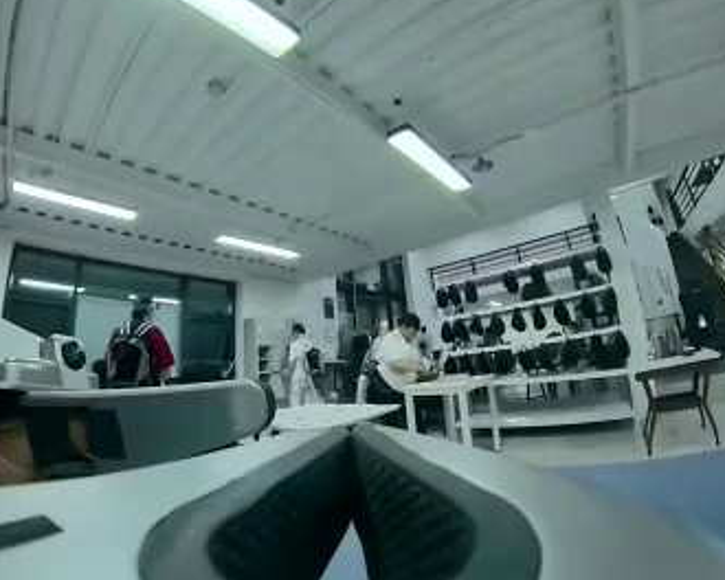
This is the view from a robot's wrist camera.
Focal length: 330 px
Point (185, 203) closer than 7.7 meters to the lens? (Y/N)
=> Y
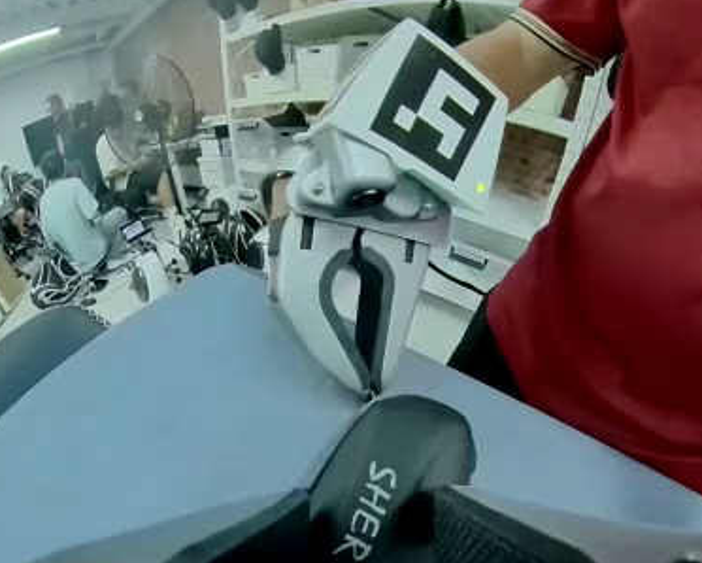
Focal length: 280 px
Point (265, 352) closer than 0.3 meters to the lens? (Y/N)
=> Y
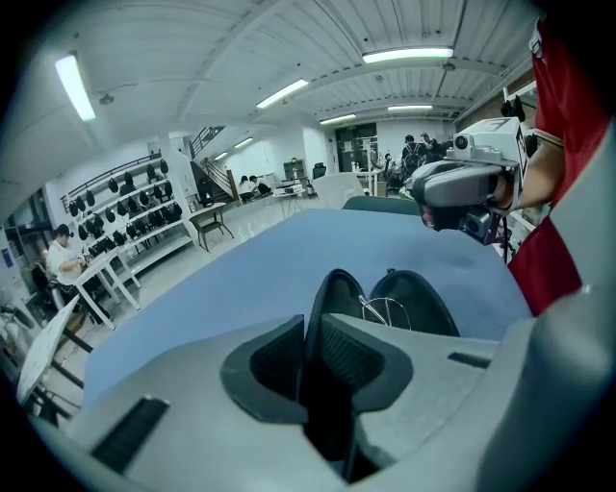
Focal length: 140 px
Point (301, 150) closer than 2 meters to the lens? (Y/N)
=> N
